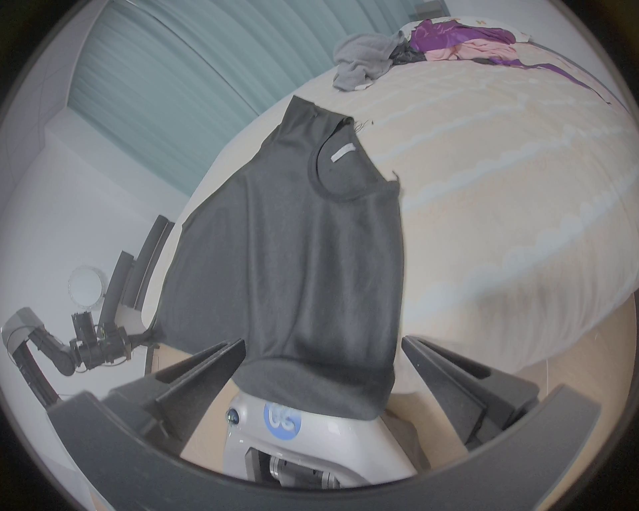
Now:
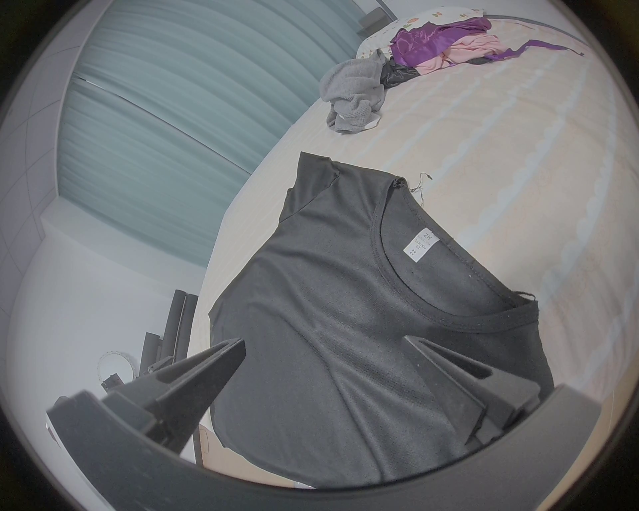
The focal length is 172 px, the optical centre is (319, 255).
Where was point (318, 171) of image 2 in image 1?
[301, 111]
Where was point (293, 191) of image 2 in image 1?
[280, 125]
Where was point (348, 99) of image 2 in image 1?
[348, 62]
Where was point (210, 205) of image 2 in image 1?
[211, 137]
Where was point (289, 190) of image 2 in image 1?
[278, 125]
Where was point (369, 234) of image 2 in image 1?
[313, 153]
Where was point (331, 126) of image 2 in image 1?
[334, 83]
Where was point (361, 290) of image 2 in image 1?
[291, 186]
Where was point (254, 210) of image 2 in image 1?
[248, 142]
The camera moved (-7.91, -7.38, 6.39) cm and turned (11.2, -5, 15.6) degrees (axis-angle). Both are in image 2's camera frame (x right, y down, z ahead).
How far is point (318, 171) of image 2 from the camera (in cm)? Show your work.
In image 1: (301, 111)
Lens distortion: too large to triangulate
Depth: about 31.7 cm
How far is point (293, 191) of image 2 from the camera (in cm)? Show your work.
In image 1: (280, 125)
Lens distortion: too large to triangulate
Depth: about 35.2 cm
